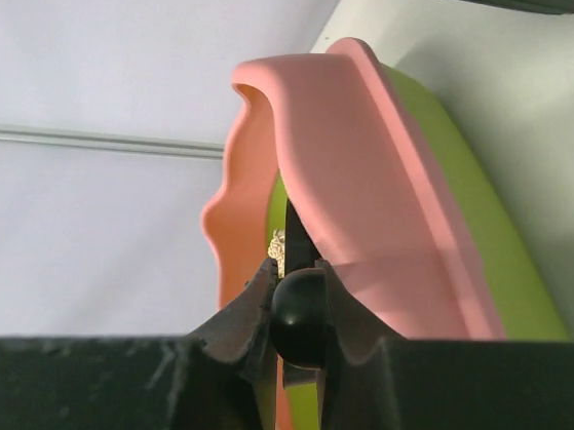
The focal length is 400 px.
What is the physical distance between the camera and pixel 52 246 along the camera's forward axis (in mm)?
804

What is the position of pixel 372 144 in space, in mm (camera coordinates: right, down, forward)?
(48, -40, 226)

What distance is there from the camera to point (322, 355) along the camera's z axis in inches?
3.37

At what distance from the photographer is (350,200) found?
199 millimetres

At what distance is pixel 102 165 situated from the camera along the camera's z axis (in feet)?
2.872

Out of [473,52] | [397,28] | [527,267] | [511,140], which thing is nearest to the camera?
[527,267]

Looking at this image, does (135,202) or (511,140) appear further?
(135,202)

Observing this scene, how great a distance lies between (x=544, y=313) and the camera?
0.196 meters

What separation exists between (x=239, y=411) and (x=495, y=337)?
13.6 cm

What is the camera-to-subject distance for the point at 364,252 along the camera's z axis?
183 millimetres

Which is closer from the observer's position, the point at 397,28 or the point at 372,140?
the point at 372,140

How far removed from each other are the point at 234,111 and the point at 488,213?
64.9 cm

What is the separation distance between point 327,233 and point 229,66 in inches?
21.26

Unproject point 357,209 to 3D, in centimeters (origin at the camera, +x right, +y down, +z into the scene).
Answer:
(3.5, -0.3, 19.6)

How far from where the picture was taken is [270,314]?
9.9cm

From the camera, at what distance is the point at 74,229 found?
2.705 feet

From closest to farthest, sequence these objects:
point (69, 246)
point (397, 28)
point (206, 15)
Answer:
1. point (397, 28)
2. point (206, 15)
3. point (69, 246)

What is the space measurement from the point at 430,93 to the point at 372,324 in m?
0.255

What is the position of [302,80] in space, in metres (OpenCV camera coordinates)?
(0.010, -0.085, 0.252)

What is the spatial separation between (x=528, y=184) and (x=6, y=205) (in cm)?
89.5

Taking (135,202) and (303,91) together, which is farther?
(135,202)

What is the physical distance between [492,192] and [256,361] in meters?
0.222

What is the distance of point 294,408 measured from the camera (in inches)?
14.10
